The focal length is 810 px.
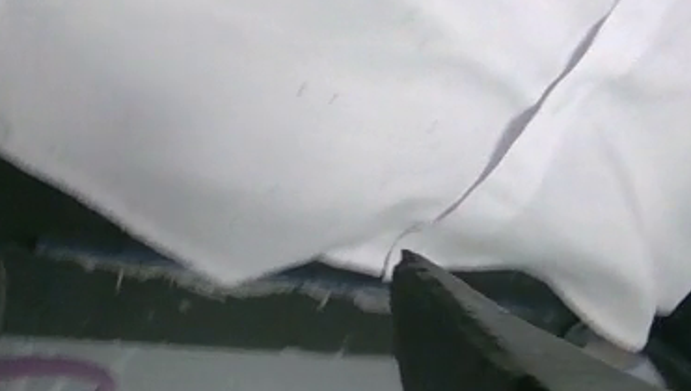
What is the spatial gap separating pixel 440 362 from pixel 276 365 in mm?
331

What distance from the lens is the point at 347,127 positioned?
305 millimetres

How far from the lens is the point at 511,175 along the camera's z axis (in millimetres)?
357

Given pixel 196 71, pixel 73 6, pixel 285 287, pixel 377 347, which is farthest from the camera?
pixel 377 347

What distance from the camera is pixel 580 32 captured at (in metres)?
0.323

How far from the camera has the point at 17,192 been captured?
10.65 inches

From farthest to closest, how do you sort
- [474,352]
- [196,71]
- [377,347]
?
[377,347] > [196,71] > [474,352]

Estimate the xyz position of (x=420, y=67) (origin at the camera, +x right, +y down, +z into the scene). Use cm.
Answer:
(2.6, -4.7, 29.9)

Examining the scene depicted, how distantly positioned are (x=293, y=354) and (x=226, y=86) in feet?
0.678

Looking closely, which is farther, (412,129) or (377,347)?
(377,347)

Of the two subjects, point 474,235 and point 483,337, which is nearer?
point 483,337

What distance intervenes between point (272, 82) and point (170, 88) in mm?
37

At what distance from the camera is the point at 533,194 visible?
1.221ft

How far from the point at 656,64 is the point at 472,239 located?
0.108m

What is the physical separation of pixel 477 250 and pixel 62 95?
8.93 inches

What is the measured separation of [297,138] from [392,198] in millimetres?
60

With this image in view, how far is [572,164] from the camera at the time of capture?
1.230 ft

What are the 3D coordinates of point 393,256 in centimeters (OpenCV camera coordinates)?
(2.2, 2.9, 39.4)

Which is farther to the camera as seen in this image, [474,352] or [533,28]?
[533,28]

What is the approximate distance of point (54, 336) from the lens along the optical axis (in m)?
0.340

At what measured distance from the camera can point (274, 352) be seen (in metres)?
0.427

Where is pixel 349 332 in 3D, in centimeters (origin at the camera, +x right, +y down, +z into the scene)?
(0.1, 7.3, 43.9)

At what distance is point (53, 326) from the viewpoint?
33.5cm
